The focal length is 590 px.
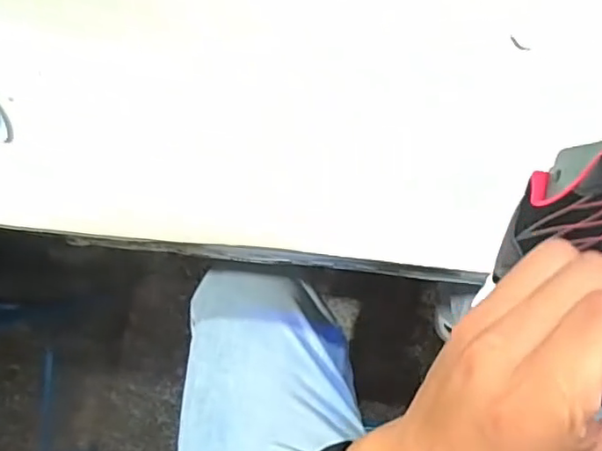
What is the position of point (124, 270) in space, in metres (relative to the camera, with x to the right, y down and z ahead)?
(-0.353, 0.094, 1.174)

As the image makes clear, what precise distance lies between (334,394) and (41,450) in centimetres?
71.5

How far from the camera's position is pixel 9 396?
1.132 m

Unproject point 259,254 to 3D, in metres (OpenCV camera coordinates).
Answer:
(-0.033, 0.025, 0.472)

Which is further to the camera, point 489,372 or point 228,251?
point 228,251

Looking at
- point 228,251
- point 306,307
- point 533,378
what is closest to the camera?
point 533,378

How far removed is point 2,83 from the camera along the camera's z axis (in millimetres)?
453

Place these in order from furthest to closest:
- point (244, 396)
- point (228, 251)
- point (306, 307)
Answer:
point (306, 307), point (244, 396), point (228, 251)

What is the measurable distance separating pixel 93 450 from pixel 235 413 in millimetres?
701

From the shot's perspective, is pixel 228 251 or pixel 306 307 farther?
pixel 306 307

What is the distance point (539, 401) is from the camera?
18.8 centimetres

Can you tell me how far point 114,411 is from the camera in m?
1.100

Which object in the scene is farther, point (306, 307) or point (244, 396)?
point (306, 307)

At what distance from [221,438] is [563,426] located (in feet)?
1.322

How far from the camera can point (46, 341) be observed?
111.2 centimetres

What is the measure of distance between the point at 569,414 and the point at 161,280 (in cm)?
106.1

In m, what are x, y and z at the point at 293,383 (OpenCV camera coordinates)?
(-0.007, 0.159, 0.569)

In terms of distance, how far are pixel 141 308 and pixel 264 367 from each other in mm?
671

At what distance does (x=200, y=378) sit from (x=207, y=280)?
12.0 cm

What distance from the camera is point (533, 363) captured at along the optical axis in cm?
19.5

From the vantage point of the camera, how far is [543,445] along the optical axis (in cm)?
18.9

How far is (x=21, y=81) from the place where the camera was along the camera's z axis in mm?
459

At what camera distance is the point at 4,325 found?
1.102 m
